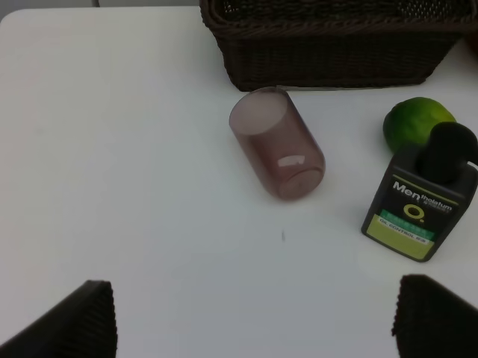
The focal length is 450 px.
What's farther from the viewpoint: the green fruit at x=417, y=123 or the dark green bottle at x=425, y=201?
The green fruit.
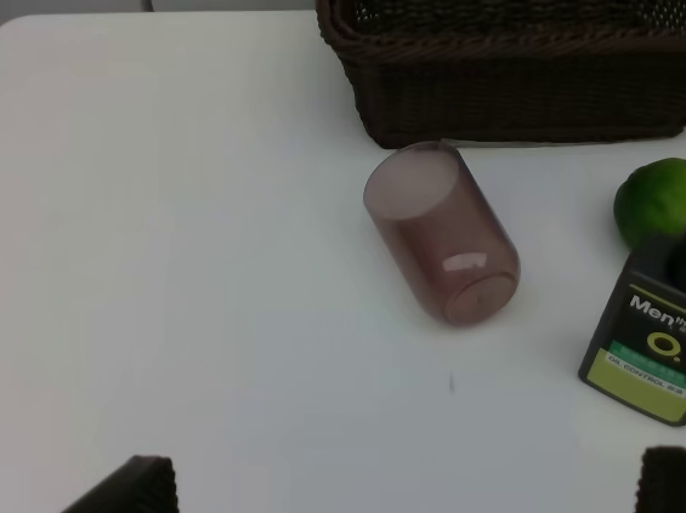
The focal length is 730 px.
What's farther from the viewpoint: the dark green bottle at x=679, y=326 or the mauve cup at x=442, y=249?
The mauve cup.
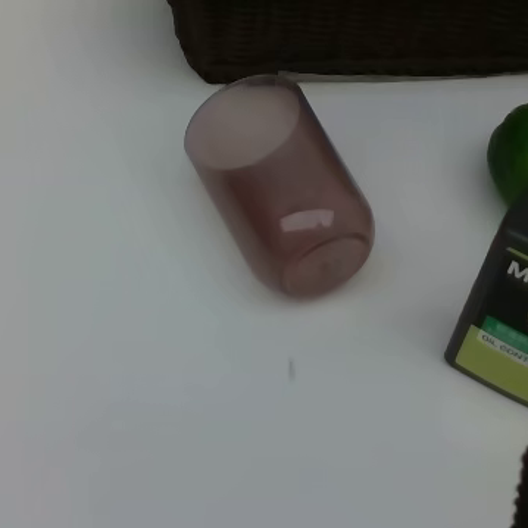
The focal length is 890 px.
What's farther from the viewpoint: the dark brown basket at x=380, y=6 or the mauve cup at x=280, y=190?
The dark brown basket.
